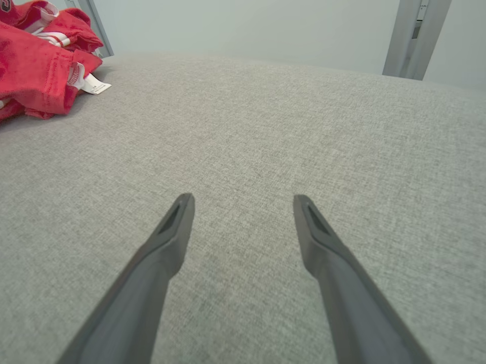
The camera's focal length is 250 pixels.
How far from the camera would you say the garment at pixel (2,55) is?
22.2cm

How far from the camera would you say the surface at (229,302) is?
10.5cm

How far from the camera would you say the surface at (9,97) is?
23.3cm

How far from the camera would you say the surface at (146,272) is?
7.1cm

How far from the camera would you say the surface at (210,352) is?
9.4cm

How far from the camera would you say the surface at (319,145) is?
17.0cm

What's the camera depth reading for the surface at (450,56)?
44.5cm

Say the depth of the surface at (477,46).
41.5cm

